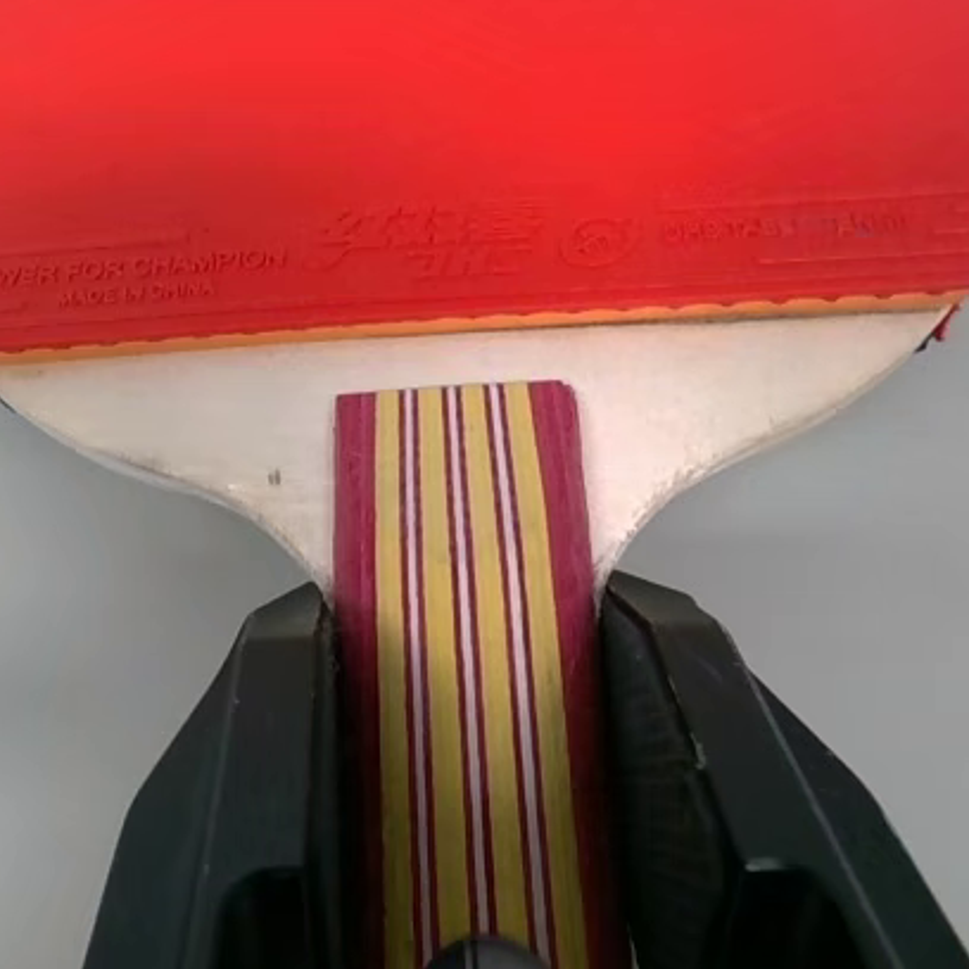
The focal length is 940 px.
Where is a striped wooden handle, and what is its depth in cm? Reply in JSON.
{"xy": [461, 580], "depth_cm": 8.5}
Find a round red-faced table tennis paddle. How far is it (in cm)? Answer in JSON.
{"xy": [423, 260], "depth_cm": 10.2}
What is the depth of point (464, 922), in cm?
7.2
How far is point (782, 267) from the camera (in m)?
0.100
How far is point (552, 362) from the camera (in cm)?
9.8
